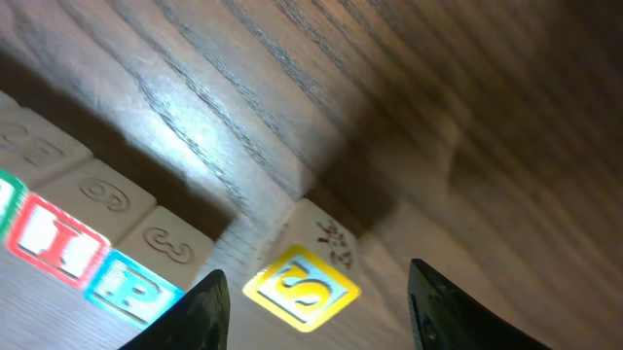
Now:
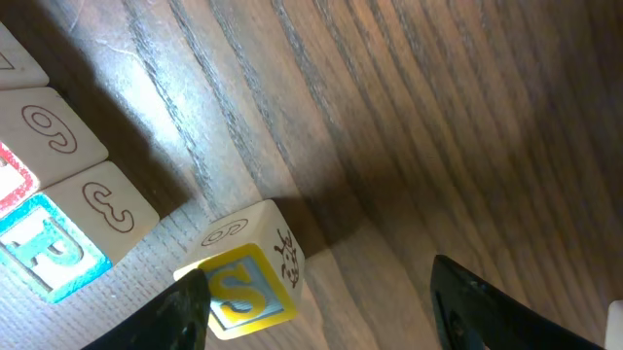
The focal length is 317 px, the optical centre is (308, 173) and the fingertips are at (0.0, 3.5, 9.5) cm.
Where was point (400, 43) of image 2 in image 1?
[378, 24]
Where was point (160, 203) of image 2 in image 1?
[209, 230]
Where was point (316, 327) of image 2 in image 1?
[378, 304]
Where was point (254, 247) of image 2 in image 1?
[297, 246]
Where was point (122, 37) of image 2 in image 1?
[135, 100]
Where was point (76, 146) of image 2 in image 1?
[129, 202]
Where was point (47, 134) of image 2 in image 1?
[104, 200]
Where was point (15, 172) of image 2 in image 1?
[90, 238]
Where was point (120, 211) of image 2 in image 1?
[178, 246]
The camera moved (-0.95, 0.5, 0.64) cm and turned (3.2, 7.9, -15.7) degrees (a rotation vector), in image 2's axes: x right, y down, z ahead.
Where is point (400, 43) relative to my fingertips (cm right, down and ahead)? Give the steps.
Same point in image 1: (378, 24)
Lens distortion: small
With the camera's turn undone = (378, 24) rotated by (-3.2, -7.9, 15.7) degrees = (366, 66)
Shift in x = 366 - 400 = -34 px
Pixels from centre = 366 - 308 = 58 px
Depth = (focal length · move right - pixels from centre · move ahead) / shift = (317 · (-0.95) - 58 · 0.64) / (-34) = (-301.15 - 37.12) / (-34) = -338.27 / (-34) = 9.9 cm
Right of the camera = (x - centre x) · depth / focal length = (400 - 308) · 9.9 / 317 = 2.9 cm
Down from the camera = (y - centre y) · depth / focal length = (43 - 173) · 9.9 / 317 = -4.1 cm
From the fingertips = (right, down, depth) - fingertips = (2.9, -4.1, 9.9) - (0.0, 3.5, 9.5) = (2.9, -7.6, 0.4) cm
Would closing now pinch that exact spot? no
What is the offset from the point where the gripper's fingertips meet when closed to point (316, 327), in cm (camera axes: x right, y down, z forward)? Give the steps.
Same point in image 1: (378, 304)
Lens distortion: small
With the camera's turn undone = (378, 304) rotated by (-3.2, -7.9, 15.7) degrees = (294, 332)
Shift in x = 294 - 316 = -22 px
Pixels from centre = 294 - 308 = -14 px
Depth = (focal length · move right - pixels from centre · move ahead) / shift = (317 · (-0.95) - (-14) · 0.64) / (-22) = (-301.15 - (-8.96)) / (-22) = -292.19 / (-22) = 13.3 cm
Right of the camera = (x - centre x) · depth / focal length = (316 - 308) · 13.3 / 317 = 0.3 cm
Down from the camera = (y - centre y) · depth / focal length = (327 - 173) · 13.3 / 317 = 6.5 cm
From the fingertips = (right, down, depth) - fingertips = (0.3, 6.5, 13.3) - (0.0, 3.5, 9.5) = (0.3, 3.0, 3.8) cm
Would closing now pinch that exact spot? no
